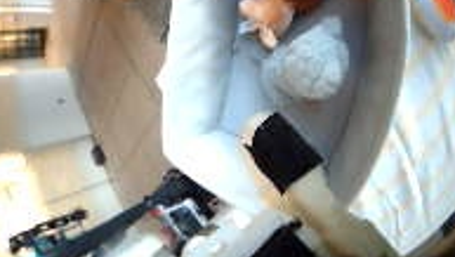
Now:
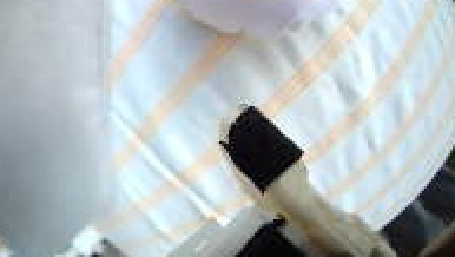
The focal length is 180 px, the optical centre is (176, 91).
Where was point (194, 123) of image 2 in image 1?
[413, 90]
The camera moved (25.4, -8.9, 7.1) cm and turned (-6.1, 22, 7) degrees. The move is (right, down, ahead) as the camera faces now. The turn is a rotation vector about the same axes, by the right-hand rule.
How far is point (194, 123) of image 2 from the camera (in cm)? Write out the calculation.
Match in image 1: (413, 90)
Lens distortion: too large to triangulate
Estimated depth ≈ 16.7 cm
